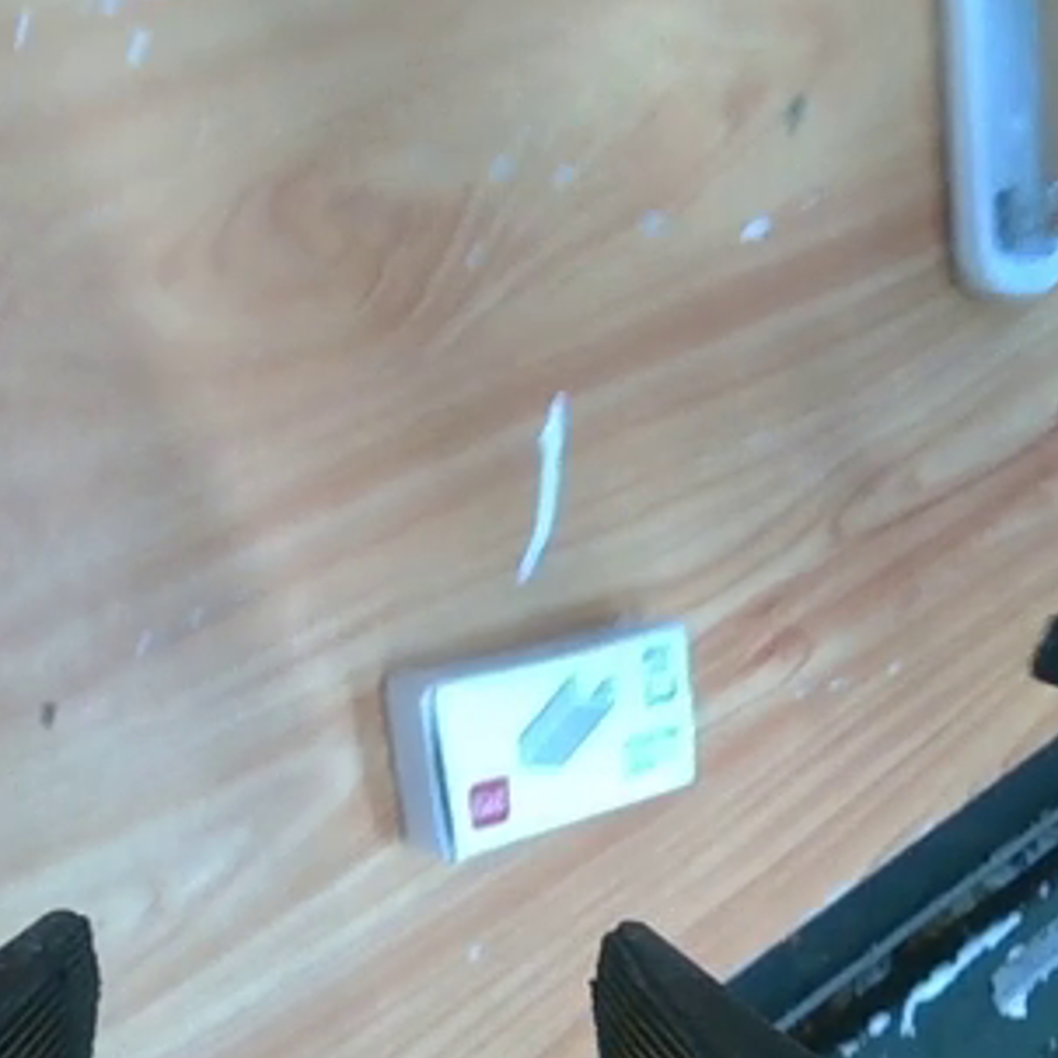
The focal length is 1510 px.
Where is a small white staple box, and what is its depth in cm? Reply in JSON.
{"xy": [542, 738], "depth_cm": 26.1}
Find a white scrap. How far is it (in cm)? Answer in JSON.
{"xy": [553, 434], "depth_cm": 27.6}
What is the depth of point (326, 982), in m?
0.266
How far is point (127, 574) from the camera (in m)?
0.239
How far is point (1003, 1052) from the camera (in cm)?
36.1
